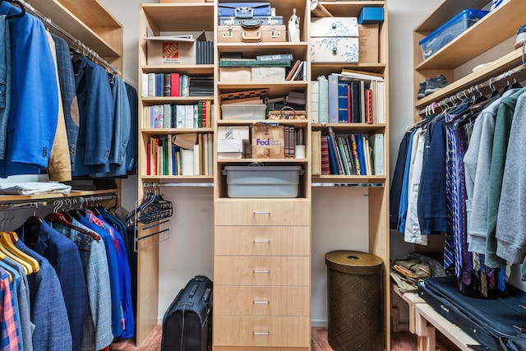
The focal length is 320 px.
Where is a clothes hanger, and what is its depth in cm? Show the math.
Position in the image: (68, 224)
Edges: (46, 215), (99, 237)
Apparent span = √((99 − 46)² + (237 − 215)²) = 57 px
Real span ≈ 29.8 cm
Distance = focal length × real span ÷ apparent span = 320 × 29.8 ÷ 57 = 167.3 cm
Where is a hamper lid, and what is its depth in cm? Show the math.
Position in the image: (353, 262)
Edges: (325, 258), (382, 265)
Apparent span = √((382 − 325)² + (265 − 258)²) = 57 px
Real span ≈ 34.7 cm
Distance = focal length × real span ÷ apparent span = 320 × 34.7 ÷ 57 = 194.8 cm
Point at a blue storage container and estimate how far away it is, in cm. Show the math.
Position in the image: (449, 30)
Edges: (422, 50), (488, 11)
Apparent span = √((488 − 422)² + (50 − 11)²) = 77 px
Real span ≈ 43.7 cm
Distance = focal length × real span ÷ apparent span = 320 × 43.7 ÷ 77 = 181.6 cm
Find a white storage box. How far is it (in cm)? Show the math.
Position in the image: (262, 181)
Edges: (227, 181), (298, 181)
Apparent span = 298 − 227 = 71 px
Real span ≈ 42.8 cm
Distance = focal length × real span ÷ apparent span = 320 × 42.8 ÷ 71 = 192.9 cm
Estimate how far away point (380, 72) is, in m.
2.09
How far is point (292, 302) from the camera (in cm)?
186.8
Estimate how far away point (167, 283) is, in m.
2.31
